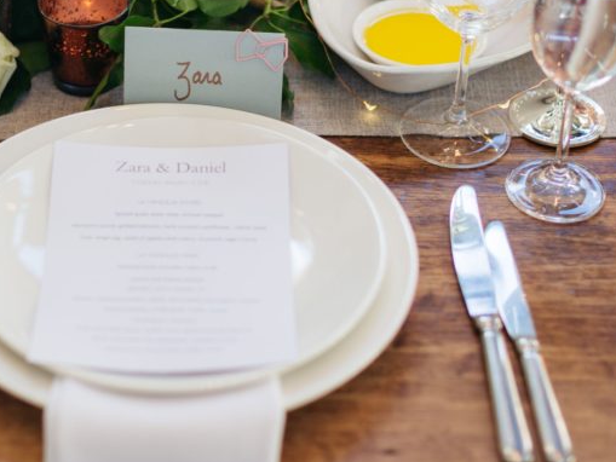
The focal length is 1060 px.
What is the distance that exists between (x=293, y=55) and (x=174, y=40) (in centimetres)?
16

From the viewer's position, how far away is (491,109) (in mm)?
1075

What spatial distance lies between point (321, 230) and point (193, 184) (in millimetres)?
119

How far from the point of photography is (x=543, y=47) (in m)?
0.84

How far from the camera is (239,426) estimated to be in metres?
0.72

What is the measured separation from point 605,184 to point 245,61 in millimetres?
346

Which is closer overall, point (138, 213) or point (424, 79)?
point (138, 213)

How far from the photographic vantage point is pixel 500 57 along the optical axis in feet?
3.52

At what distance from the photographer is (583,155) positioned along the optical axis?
3.38 feet

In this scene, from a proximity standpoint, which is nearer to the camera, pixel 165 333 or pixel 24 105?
pixel 165 333

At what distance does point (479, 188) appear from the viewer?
3.22 feet

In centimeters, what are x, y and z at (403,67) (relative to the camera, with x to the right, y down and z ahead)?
(9, -16, 103)

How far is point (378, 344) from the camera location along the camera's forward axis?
776 mm

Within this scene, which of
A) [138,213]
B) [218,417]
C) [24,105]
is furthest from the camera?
[24,105]

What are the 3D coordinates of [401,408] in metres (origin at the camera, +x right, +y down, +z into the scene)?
(0.07, 0.13, 0.79)

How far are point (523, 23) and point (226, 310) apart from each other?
56 cm

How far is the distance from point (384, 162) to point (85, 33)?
1.02 feet

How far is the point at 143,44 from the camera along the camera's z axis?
3.17ft

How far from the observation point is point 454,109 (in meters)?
1.05

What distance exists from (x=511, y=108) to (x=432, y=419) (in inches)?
16.1

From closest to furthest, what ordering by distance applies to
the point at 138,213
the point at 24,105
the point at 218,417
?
the point at 218,417, the point at 138,213, the point at 24,105

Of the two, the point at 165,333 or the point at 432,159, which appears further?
the point at 432,159

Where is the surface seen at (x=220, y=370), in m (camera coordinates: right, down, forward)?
(-0.06, 0.10, 0.75)
